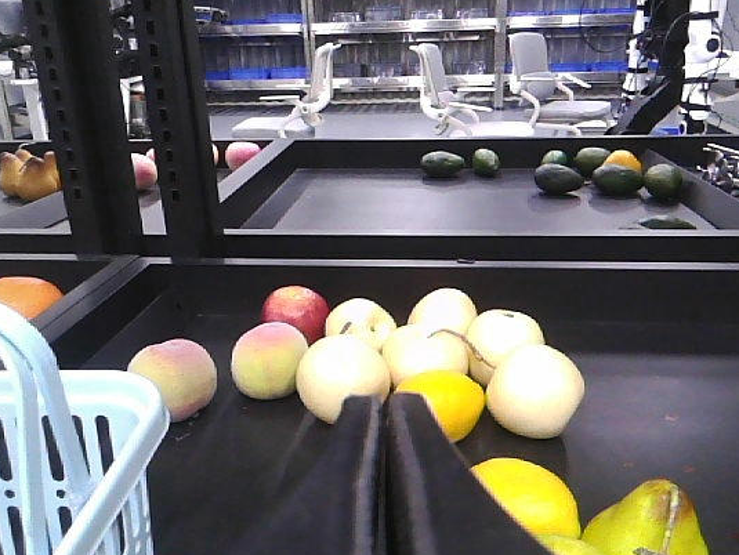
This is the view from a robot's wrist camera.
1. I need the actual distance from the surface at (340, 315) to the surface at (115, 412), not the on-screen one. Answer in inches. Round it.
13 inches
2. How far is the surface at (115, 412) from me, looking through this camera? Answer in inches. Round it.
16 inches
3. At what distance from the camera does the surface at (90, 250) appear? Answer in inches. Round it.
36 inches
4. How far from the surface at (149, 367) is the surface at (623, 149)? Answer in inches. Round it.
48 inches
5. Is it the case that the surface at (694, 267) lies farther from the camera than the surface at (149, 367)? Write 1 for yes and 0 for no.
1
